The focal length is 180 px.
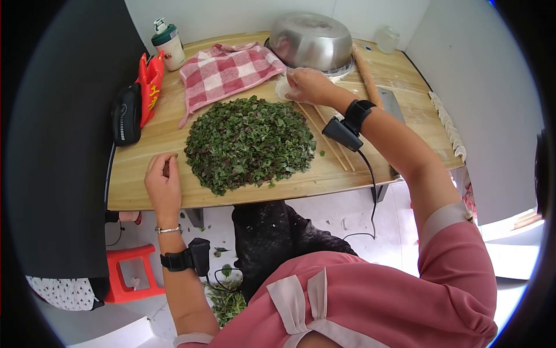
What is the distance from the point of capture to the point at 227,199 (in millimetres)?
320

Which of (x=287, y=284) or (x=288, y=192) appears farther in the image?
(x=288, y=192)

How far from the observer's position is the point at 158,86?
12.37 inches

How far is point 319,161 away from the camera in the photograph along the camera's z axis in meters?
0.348

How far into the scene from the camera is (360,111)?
0.269m

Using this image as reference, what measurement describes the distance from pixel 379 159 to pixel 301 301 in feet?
1.051

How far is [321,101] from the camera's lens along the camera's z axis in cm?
31.2

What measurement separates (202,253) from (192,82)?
16.35 inches

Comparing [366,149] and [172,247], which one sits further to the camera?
[366,149]

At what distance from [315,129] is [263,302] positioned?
34.7cm

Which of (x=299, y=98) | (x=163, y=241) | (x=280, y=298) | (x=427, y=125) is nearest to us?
(x=280, y=298)

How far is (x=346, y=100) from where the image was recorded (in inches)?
11.22

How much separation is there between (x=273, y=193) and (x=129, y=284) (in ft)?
4.424

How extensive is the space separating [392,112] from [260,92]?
352 millimetres

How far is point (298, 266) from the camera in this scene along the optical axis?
35.9cm

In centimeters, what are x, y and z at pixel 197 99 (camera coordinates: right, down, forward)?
(-19.6, -18.3, 38.2)

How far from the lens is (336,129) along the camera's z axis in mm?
300

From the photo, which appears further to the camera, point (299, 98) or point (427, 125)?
point (427, 125)

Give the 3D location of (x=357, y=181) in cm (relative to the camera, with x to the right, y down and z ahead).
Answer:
(16.5, 1.6, 34.0)

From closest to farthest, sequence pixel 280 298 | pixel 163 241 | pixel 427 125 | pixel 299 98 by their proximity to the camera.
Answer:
pixel 280 298
pixel 163 241
pixel 299 98
pixel 427 125

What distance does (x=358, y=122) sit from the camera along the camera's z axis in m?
0.280

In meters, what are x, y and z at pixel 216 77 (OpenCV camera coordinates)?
(-0.159, -0.250, 0.397)

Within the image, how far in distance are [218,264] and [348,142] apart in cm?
96.0
